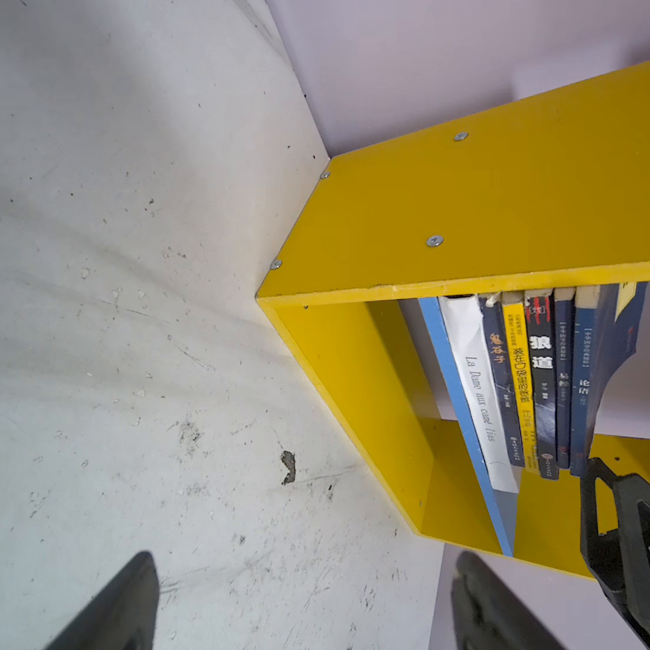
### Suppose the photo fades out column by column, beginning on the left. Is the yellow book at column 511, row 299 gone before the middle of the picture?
no

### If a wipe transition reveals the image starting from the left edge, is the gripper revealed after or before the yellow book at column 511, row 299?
before

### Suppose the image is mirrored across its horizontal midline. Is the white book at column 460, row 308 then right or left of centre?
right

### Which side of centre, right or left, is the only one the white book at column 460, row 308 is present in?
right

